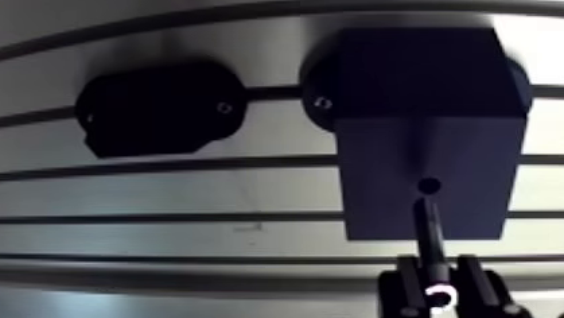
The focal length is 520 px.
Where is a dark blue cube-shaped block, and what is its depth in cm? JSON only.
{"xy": [432, 88], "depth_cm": 20.0}
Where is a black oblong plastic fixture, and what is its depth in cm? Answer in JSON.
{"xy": [168, 108], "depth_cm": 25.7}
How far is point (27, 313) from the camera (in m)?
0.463
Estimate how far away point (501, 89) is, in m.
0.197
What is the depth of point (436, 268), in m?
0.172
